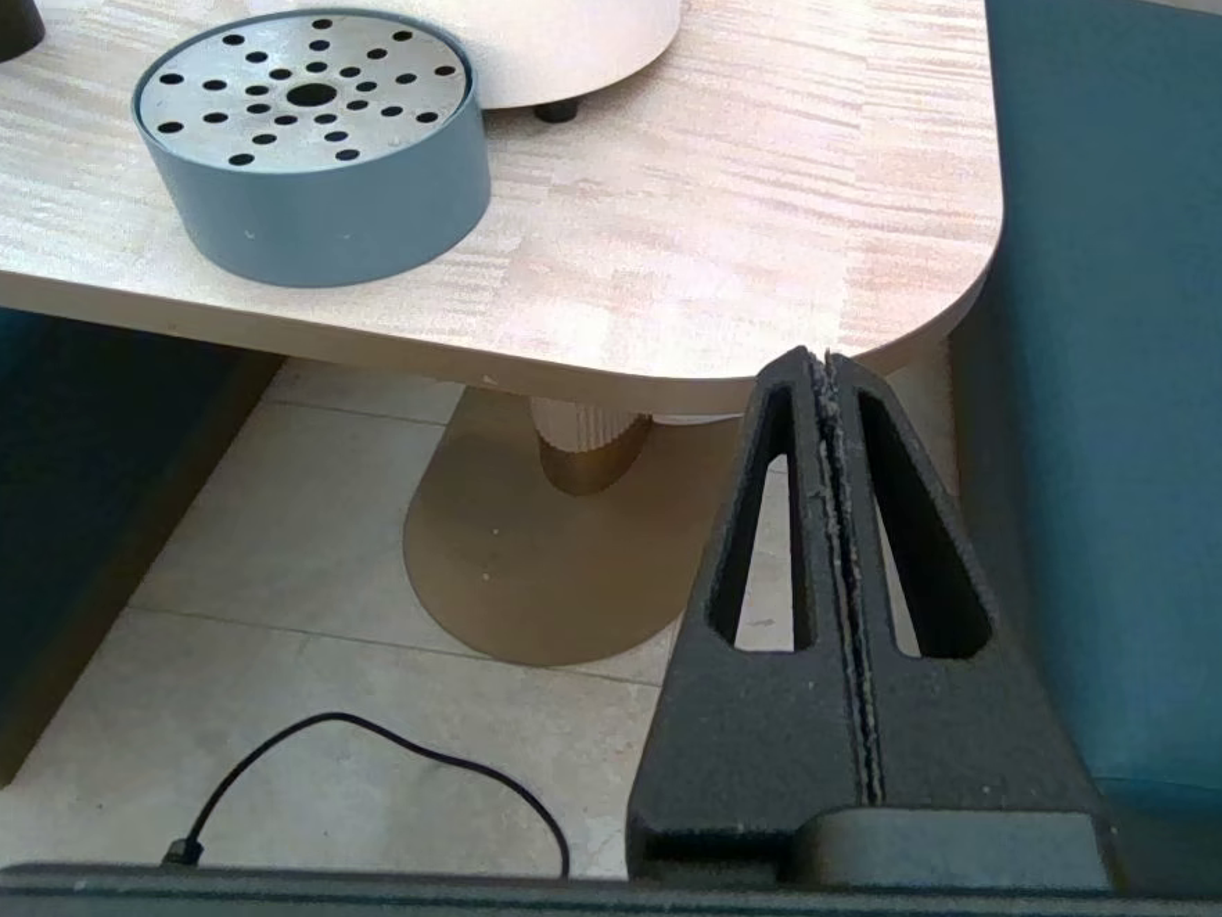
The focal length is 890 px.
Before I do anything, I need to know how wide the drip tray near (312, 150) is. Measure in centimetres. 11.2
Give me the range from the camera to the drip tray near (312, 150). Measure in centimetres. 30.6
